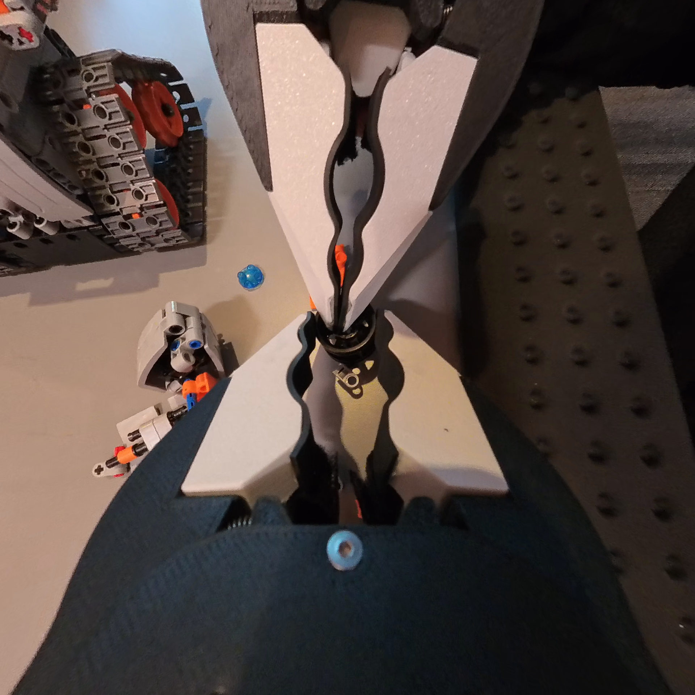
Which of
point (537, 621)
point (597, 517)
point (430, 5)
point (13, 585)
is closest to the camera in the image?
point (537, 621)

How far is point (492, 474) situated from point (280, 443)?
0.049m

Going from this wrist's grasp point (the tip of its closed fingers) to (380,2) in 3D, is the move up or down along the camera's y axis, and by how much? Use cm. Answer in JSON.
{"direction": "up", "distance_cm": 8.4}

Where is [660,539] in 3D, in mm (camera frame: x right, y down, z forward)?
(131, 80, 122)

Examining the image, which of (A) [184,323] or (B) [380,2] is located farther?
(A) [184,323]

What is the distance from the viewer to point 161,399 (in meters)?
0.175

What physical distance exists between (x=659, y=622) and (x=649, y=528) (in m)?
0.033

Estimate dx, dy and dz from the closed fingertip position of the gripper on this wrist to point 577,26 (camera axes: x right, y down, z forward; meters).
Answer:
(0.134, -0.171, 0.018)

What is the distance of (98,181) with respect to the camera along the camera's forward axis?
15.5 centimetres

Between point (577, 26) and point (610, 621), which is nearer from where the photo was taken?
point (610, 621)

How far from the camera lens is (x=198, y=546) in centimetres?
5.0

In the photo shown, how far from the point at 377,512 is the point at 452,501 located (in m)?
0.103

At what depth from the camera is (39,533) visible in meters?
0.160

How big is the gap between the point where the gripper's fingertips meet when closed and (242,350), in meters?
0.073

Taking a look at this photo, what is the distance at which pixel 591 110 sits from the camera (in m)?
0.182

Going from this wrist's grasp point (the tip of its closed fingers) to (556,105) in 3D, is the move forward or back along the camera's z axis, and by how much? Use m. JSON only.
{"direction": "forward", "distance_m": 0.033}

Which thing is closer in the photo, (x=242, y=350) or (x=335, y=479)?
(x=335, y=479)

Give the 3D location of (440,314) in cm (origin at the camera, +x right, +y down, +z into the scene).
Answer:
(5.6, -2.0, 17.6)

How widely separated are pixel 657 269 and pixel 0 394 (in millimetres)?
402

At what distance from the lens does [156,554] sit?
0.171 ft

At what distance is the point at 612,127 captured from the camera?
1.100 meters

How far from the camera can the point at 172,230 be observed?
17.4 cm

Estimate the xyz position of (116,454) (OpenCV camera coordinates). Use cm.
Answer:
(-12.7, 5.9, 16.0)

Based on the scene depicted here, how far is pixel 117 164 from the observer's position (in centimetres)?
15.4

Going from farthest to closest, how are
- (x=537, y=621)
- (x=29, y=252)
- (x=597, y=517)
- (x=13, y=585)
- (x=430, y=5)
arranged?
1. (x=29, y=252)
2. (x=13, y=585)
3. (x=597, y=517)
4. (x=430, y=5)
5. (x=537, y=621)

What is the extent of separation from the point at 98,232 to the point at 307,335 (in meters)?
0.153
